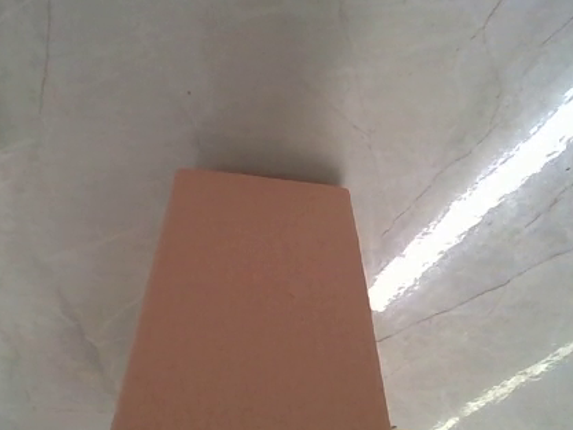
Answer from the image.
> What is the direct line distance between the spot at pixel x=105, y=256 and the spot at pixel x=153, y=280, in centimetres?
6.6 cm
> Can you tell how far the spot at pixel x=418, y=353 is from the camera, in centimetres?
16.3 cm
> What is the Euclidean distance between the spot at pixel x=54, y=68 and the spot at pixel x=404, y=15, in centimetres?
7.7 cm
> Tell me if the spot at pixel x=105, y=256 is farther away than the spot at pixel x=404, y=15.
yes
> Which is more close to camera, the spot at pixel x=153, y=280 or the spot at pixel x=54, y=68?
the spot at pixel x=153, y=280
